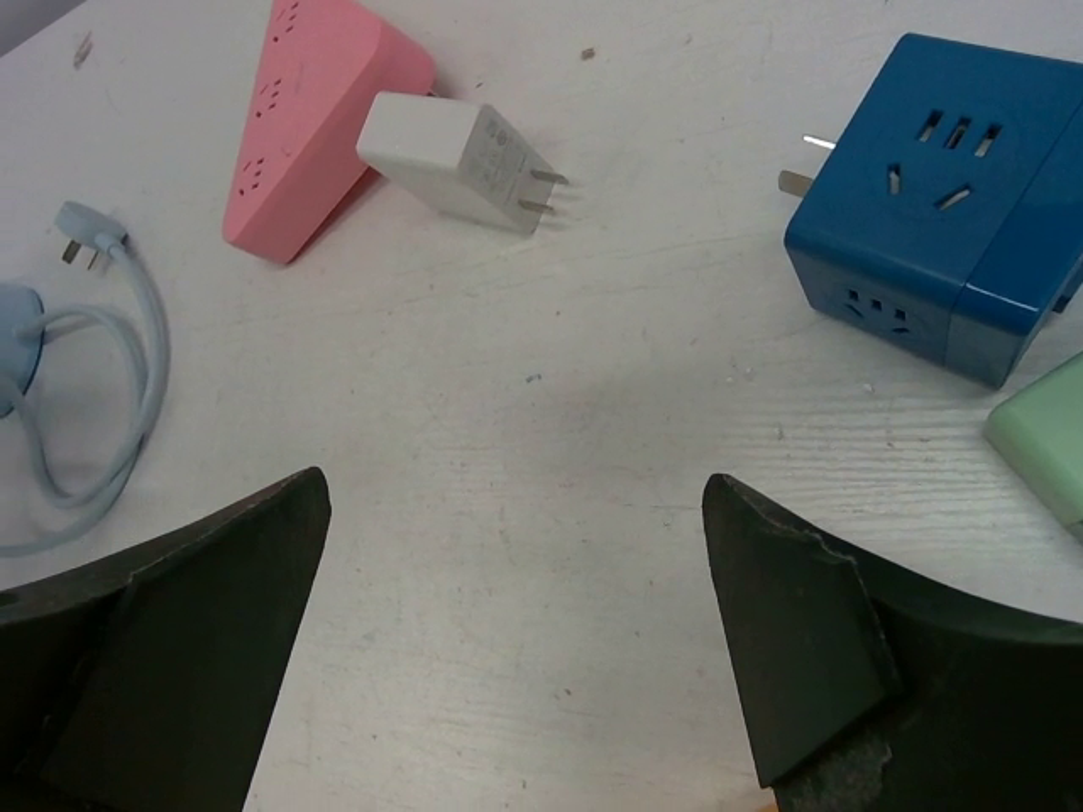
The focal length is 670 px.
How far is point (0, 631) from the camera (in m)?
0.062
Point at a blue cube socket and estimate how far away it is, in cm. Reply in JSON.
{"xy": [934, 235], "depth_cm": 14.7}
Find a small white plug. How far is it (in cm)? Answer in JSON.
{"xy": [449, 151], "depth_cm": 23.1}
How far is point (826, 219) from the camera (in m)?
0.159
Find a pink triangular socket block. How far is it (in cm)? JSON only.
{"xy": [332, 54], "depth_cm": 29.1}
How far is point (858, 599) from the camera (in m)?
0.080
